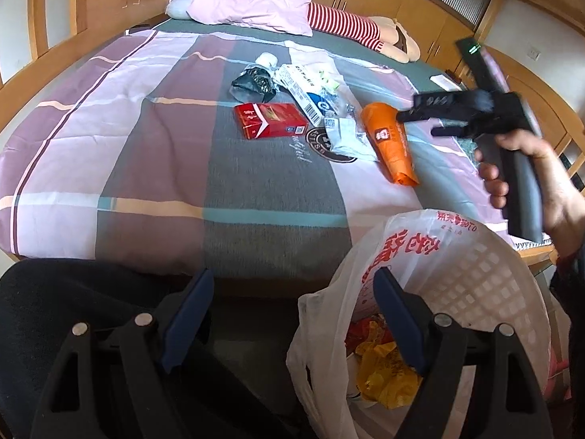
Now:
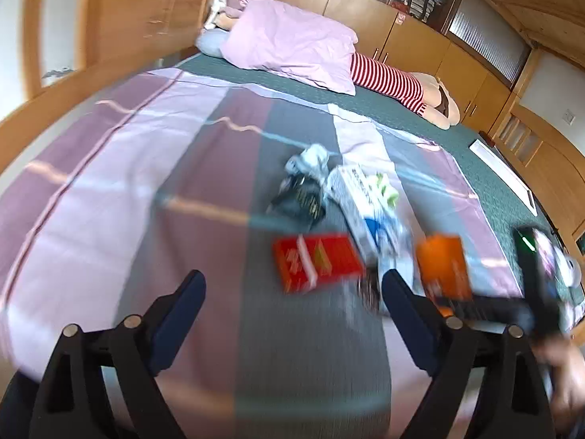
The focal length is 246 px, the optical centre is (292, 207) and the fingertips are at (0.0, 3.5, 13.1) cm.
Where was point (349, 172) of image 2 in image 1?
[293, 67]
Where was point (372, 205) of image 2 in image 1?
[314, 86]
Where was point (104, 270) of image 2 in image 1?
[109, 142]
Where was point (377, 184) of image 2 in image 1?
[320, 76]
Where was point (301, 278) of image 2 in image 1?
[255, 122]
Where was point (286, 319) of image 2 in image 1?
[246, 152]
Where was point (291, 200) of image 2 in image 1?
[246, 81]
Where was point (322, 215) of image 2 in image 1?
[273, 93]
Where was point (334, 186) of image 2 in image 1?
[282, 78]
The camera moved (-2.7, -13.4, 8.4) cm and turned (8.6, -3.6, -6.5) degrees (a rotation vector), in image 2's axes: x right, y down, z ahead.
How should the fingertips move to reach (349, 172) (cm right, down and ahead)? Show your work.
Same point in image 1: (293, 67)
Lens distortion: too large to triangulate
Estimated depth ~ 32.9 cm
Right of the camera ~ 7.8 cm
Down from the camera ~ -4.8 cm
Offset = (right, down, depth) - fingertips = (7.8, -4.8, 32.9) - (0.0, 3.5, 13.1) = (7.8, -8.3, 19.8) cm
If I closed now, would that point be between the fingertips? no
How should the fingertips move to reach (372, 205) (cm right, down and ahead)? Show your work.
Same point in image 1: (314, 86)
Lens distortion: too large to triangulate
Estimated depth ~ 31.2 cm
Right of the camera ~ 10.5 cm
Down from the camera ~ -0.3 cm
Offset = (right, down, depth) - fingertips = (10.5, -0.3, 31.2) - (0.0, 3.5, 13.1) = (10.5, -3.8, 18.1) cm
If I closed now, would that point be between the fingertips? no
